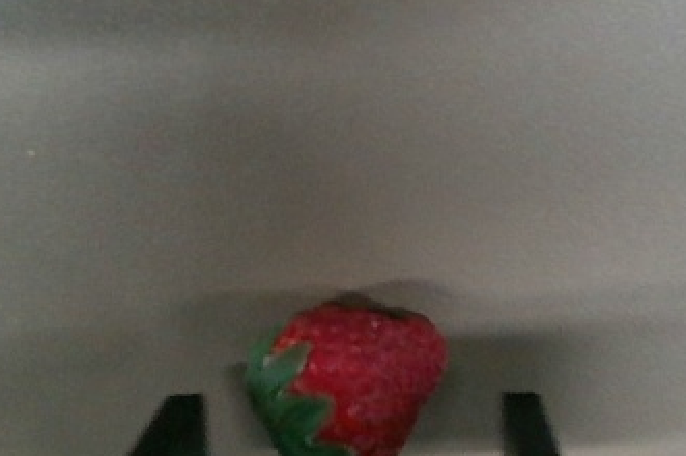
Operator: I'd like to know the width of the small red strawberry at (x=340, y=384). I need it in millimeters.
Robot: ~35 millimeters
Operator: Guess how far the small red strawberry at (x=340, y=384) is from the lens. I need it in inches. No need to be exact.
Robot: ~6 inches
